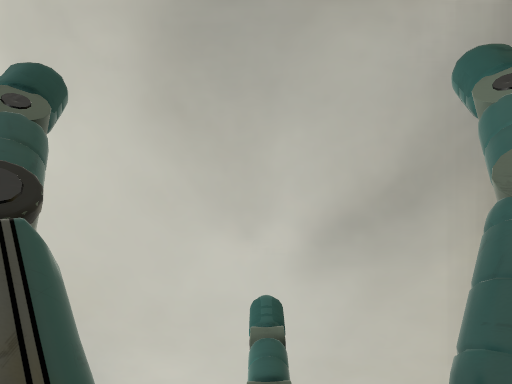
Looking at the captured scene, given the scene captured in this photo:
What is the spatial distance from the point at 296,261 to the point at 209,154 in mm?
101

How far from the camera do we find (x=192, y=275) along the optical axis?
0.802 feet

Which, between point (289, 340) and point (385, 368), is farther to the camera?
point (385, 368)

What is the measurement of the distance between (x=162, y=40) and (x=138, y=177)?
7.8 centimetres

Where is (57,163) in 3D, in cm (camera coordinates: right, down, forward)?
(-11.1, -1.6, 18.9)

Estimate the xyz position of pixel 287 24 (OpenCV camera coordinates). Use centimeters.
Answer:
(1.4, -7.3, 14.6)

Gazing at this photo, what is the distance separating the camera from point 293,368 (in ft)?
1.064

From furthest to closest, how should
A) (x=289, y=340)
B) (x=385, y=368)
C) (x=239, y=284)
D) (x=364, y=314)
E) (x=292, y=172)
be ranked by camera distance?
(x=385, y=368), (x=289, y=340), (x=364, y=314), (x=239, y=284), (x=292, y=172)

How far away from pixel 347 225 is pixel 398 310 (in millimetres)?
106

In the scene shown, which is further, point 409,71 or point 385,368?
point 385,368

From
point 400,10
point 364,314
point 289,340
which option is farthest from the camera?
point 289,340

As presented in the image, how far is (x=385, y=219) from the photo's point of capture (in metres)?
0.212

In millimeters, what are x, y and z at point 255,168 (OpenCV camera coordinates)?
(0, -13, 190)

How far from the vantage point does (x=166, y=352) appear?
0.308 m

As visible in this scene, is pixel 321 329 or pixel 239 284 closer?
pixel 239 284

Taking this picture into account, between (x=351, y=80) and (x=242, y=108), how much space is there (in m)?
0.054

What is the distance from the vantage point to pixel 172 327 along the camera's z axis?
0.932ft

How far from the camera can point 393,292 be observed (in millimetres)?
255

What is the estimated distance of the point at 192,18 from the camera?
145 mm

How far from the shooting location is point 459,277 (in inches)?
9.64

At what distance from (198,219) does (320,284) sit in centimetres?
10.5

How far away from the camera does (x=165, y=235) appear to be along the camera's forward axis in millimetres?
221

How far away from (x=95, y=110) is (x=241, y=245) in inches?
4.68
